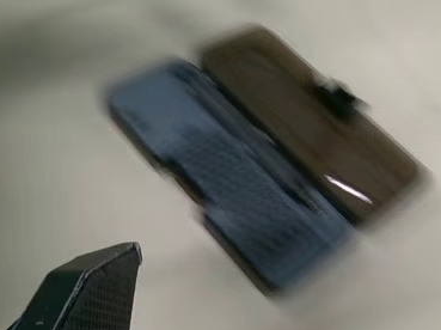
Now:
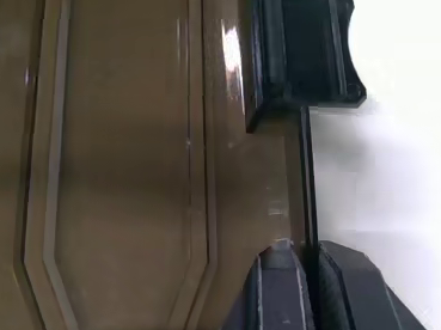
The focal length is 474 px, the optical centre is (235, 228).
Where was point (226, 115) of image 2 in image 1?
[293, 212]
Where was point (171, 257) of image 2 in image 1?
[295, 261]
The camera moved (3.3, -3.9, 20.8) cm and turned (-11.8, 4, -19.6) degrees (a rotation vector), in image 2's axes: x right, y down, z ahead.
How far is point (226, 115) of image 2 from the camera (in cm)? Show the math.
Match in image 1: (293, 212)
Lens distortion: small
With the camera's turn undone = (293, 212) rotated by (11.8, -4, 19.6) degrees = (280, 130)
Shift in x = 280 - 226 = 54 px
Pixels from centre = 280 - 235 = 45 px
Depth = (focal length × move right - pixels from centre × move ahead) / shift = (474 × 3.3 - 45 × 20.8) / 54 = (1564.2 - 936) / 54 = 628.2 / 54 = 11.6 cm
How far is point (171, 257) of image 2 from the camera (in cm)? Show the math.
Match in image 1: (295, 261)
Lens distortion: small
With the camera's turn undone = (295, 261) rotated by (11.8, -4, 19.6) degrees = (264, 178)
Shift in x = 264 - 171 = 93 px
Pixels from centre = 264 - 235 = 29 px
Depth = (focal length × move right - pixels from centre × move ahead) / shift = (474 × 3.3 - 29 × 20.8) / 93 = (1564.2 - 603.2) / 93 = 961 / 93 = 10.3 cm
